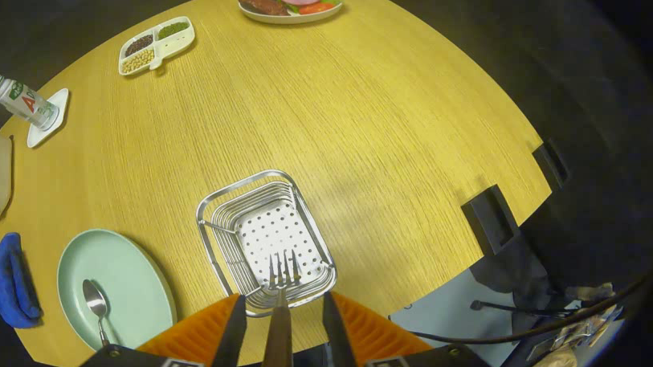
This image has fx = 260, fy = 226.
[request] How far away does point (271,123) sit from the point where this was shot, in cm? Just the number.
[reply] 29.9
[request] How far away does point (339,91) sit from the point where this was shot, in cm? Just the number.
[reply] 32.1
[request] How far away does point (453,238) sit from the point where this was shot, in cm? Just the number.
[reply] 25.4
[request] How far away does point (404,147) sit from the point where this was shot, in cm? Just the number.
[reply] 29.3
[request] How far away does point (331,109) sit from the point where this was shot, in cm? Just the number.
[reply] 31.0
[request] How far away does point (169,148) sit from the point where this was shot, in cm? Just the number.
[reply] 28.3
